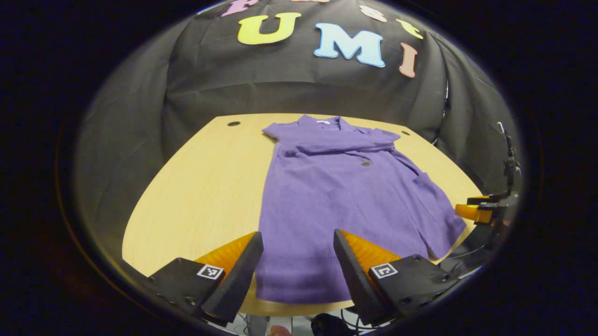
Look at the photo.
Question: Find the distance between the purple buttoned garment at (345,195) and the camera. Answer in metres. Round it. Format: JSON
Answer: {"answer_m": 0.26}

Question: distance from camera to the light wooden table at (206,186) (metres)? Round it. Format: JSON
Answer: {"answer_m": 0.27}

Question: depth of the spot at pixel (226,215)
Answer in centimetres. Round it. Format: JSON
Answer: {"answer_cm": 22}

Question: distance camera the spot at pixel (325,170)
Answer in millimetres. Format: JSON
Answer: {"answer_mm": 311}

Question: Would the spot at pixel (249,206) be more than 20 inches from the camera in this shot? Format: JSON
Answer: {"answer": false}

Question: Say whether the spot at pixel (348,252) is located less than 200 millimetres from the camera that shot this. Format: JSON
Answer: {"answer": true}

